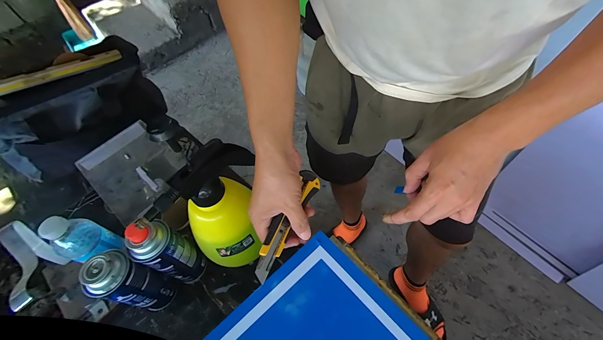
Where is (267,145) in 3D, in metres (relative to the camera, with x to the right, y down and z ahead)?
(-0.041, -0.029, 0.331)

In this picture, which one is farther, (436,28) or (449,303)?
(449,303)

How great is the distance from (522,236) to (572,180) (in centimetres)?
24.3

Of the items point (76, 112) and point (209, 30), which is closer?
point (76, 112)

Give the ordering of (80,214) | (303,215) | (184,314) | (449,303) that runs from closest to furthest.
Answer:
(303,215) → (184,314) → (80,214) → (449,303)

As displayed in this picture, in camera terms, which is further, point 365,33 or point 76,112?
point 76,112

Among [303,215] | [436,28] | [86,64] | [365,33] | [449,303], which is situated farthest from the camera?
[449,303]

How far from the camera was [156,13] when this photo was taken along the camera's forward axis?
6.466 ft

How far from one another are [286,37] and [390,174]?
3.498 feet

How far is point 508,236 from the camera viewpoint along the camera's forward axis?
1037 mm

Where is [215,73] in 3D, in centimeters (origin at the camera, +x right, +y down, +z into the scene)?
(-55.5, -62.3, 177.7)

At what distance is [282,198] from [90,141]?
0.578m

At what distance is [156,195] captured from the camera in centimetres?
65.1

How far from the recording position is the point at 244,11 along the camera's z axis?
0.993ft

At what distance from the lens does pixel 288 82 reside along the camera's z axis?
34.1 centimetres

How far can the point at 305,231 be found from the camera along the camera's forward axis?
373 millimetres

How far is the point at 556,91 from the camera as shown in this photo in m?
0.267

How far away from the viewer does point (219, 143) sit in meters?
0.371

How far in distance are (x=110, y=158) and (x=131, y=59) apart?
278 millimetres

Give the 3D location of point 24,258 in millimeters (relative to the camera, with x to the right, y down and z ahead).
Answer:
(-439, 140, 435)

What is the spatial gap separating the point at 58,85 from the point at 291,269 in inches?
28.57

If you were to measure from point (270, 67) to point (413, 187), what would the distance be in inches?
9.63

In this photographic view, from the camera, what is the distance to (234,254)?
458 millimetres
